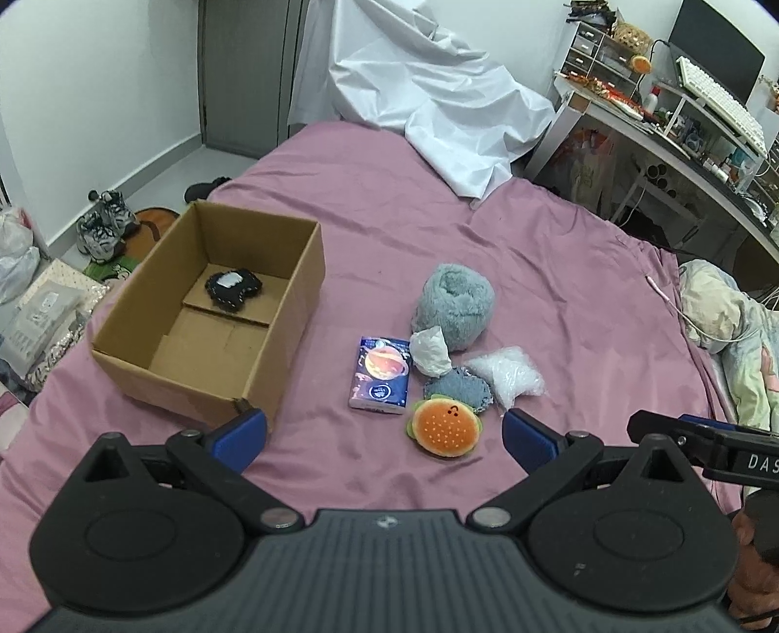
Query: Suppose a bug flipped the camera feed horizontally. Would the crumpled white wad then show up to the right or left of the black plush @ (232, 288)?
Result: left
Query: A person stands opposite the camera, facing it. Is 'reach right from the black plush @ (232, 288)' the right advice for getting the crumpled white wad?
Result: no
